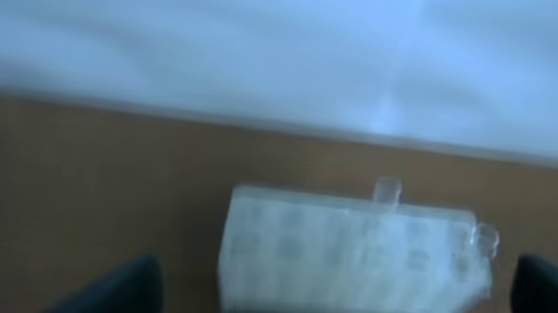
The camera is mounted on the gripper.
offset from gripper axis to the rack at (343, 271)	Right 0.2 centimetres, then down 15.1 centimetres.
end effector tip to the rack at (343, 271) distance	21.4 centimetres.
